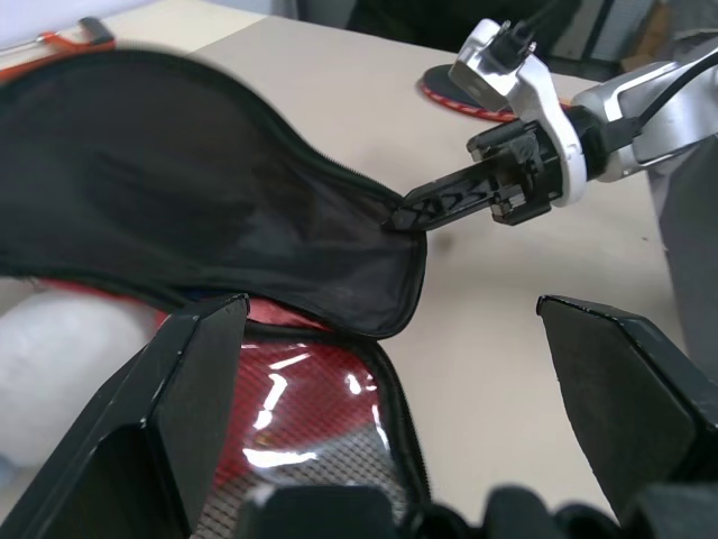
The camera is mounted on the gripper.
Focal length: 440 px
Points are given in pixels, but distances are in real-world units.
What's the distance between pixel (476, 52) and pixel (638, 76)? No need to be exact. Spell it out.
ten centimetres

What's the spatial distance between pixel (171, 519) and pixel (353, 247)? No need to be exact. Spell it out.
twenty-four centimetres

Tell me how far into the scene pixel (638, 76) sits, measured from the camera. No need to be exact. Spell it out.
twenty-five centimetres

